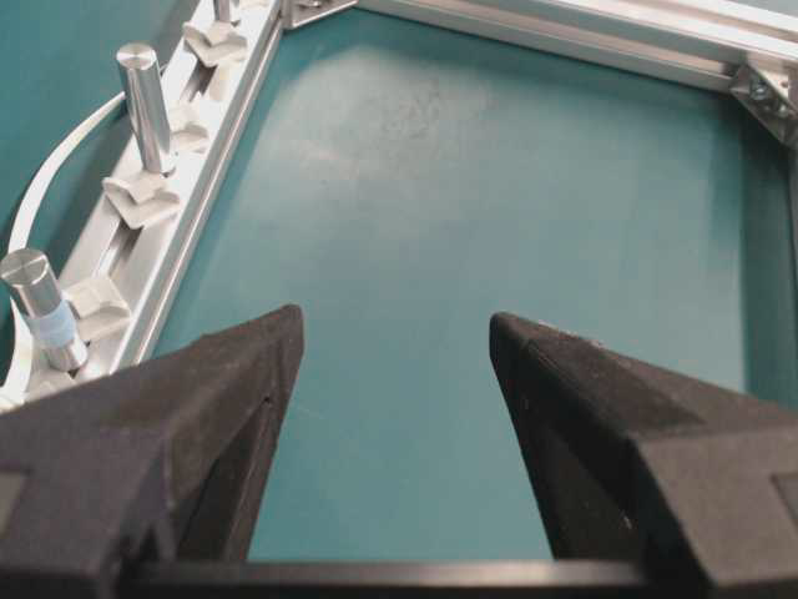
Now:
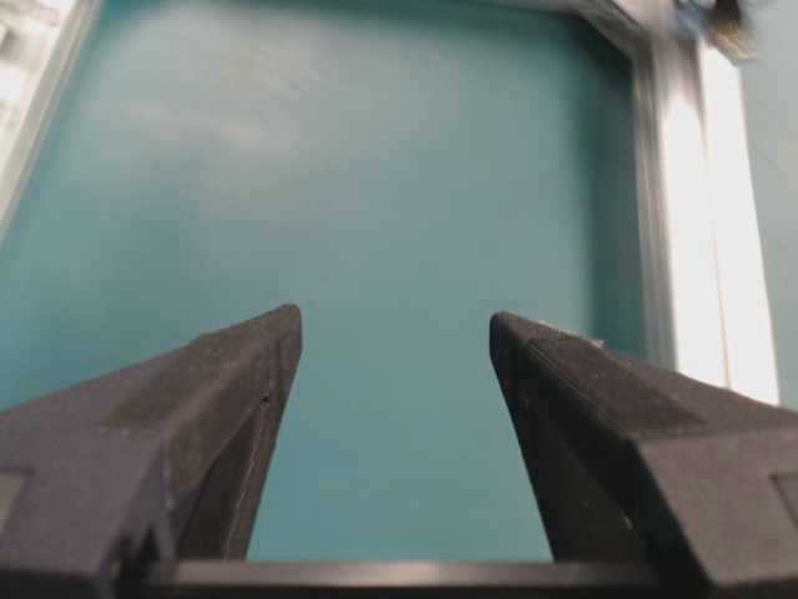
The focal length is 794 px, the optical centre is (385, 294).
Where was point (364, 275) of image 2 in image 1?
hidden
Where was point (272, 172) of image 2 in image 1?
[435, 218]
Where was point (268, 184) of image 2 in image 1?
[431, 228]
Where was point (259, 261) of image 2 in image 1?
[421, 301]
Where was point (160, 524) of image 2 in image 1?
on the gripper
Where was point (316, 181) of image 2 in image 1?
[476, 230]
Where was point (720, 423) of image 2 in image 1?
on the gripper
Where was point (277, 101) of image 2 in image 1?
[441, 151]
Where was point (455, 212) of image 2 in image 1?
[608, 273]
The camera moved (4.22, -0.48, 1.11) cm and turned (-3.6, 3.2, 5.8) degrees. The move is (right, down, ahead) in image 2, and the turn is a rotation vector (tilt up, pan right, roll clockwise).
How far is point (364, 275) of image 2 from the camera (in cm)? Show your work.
Same point in image 1: hidden, so can't triangulate
Depth by eye ≈ 29.4 cm
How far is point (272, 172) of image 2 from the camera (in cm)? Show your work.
Same point in image 1: (435, 218)
Lens distortion: small
Corrected for the turn = (435, 218) rotated by (3.6, -3.2, -5.8) degrees = (380, 165)
Parallax in x = 380 − 272 = 108 px
Pixels from centre = 380 − 385 = -5 px
Depth = (focal length × move right − pixels from centre × move ahead) / parallax = (794 × 4.22 − (-5) × 1.11) / 108 = (3350.68 − (-5.55)) / 108 = 3356.23 / 108 = 31.1 cm
